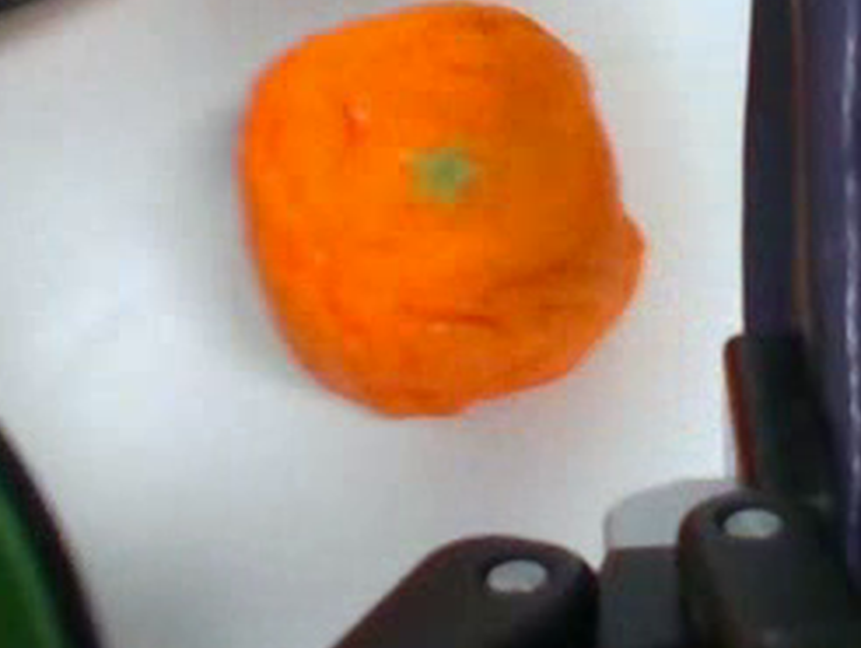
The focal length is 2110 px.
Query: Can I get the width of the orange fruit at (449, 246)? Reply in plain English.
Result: I'd say 5.2 cm.
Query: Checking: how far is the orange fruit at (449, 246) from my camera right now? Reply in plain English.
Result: It's 29.0 cm away.
